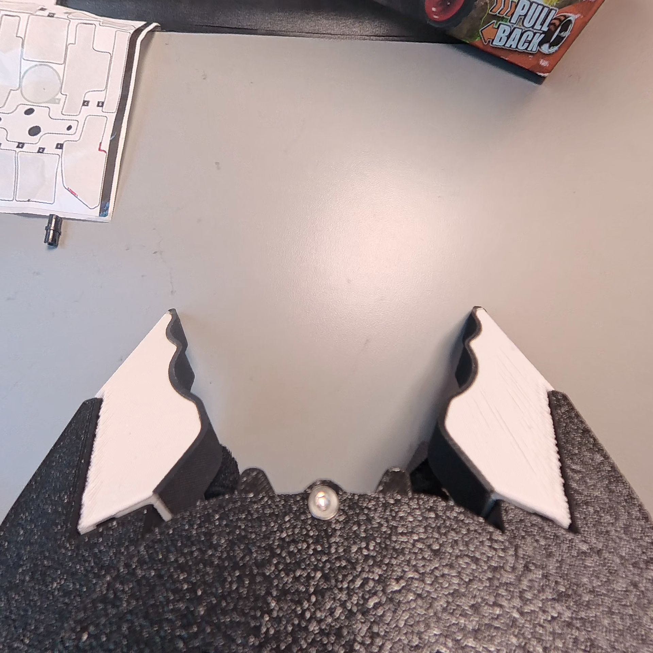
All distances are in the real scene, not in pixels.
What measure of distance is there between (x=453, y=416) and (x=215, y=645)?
64 millimetres

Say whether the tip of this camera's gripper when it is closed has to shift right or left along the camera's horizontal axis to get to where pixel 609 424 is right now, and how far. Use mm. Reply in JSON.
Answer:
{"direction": "right", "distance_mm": 136}

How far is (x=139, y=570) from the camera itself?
4.3 cm

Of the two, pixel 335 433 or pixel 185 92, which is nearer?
pixel 335 433

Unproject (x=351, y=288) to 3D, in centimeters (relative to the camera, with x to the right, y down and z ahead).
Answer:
(1.3, -2.0, 14.4)

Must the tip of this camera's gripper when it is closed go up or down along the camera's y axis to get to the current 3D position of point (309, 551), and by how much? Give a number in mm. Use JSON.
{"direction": "down", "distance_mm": 52}

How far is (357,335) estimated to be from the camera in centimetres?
14.0

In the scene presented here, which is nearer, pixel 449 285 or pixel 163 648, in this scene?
pixel 163 648

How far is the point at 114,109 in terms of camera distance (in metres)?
0.153

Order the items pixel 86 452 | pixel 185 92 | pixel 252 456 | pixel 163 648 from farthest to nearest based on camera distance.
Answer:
pixel 185 92 > pixel 252 456 > pixel 86 452 > pixel 163 648

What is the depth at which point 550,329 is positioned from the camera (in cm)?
13.9

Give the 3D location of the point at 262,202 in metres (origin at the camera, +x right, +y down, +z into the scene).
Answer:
(-0.036, -0.069, 0.151)

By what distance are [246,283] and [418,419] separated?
111 millimetres

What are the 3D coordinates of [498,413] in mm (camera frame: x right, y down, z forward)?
(47, 23, 74)

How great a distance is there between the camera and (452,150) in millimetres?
155

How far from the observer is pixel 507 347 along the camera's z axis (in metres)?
0.098

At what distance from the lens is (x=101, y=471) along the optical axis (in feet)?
0.198

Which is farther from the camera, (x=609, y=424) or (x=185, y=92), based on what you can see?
(x=185, y=92)

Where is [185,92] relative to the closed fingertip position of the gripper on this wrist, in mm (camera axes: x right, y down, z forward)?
(-83, -123, 9)

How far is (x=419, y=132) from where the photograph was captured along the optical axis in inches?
6.19

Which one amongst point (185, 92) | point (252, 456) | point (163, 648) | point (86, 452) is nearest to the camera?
point (163, 648)

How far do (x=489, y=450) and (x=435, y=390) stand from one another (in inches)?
2.84

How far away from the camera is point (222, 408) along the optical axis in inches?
5.30

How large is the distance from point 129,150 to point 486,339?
209 millimetres

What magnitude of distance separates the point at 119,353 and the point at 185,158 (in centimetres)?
11.3

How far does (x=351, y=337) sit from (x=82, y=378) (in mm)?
136

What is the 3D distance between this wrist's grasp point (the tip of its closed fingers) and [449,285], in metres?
0.065
